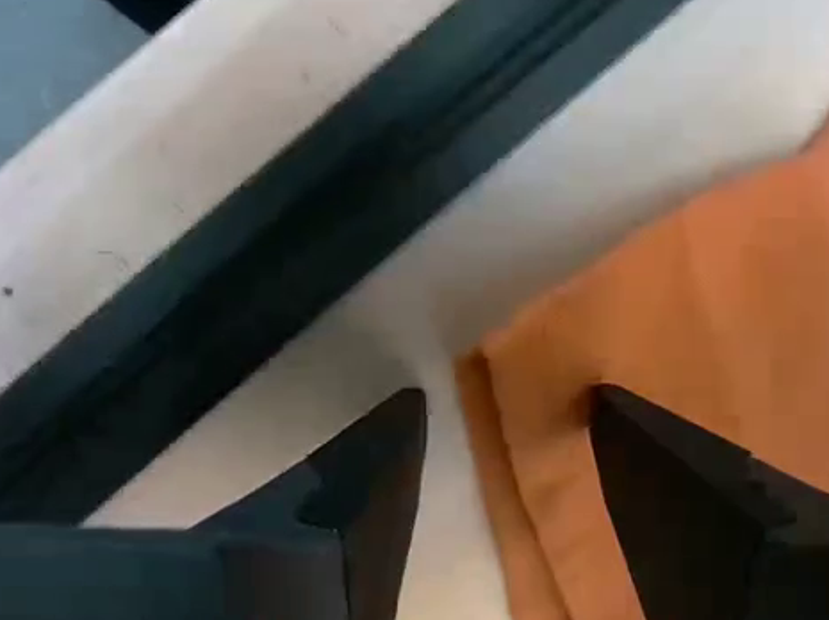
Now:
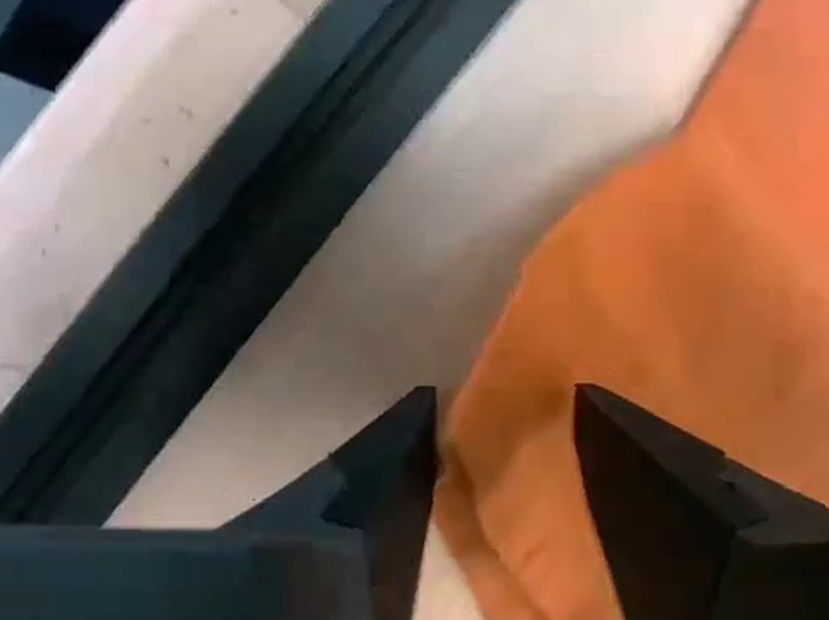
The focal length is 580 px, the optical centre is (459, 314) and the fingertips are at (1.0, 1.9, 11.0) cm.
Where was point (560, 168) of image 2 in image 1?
[668, 177]
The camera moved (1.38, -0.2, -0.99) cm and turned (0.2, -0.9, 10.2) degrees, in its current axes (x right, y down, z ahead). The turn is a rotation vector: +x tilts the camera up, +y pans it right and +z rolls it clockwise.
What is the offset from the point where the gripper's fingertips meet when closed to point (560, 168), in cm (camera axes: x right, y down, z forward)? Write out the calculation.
Same point in image 1: (668, 177)
Lens distortion: small
Without the rotation = (668, 177) rotated by (-0.2, 0.9, -10.2) degrees = (651, 143)
Shift in x = 651 - 560 = 91 px
Pixels from centre = 651 - 459 = 192 px
Depth = (focal length × move right - pixels from centre × move ahead) / shift = (580 × 1.38 - 192 × (-0.99)) / 91 = (800.4 - (-190.08)) / 91 = 990.48 / 91 = 10.9 cm
Right of the camera = (x - centre x) × depth / focal length = (560 - 459) × 10.9 / 580 = 1.9 cm
Down from the camera = (y - centre y) × depth / focal length = (168 - 314) × 10.9 / 580 = -2.7 cm
Offset = (right, down, depth) - fingertips = (1.9, -2.7, 10.9) - (1.0, 1.9, 11.0) = (0.9, -4.6, -0.1) cm
Would closing now pinch that exact spot? no
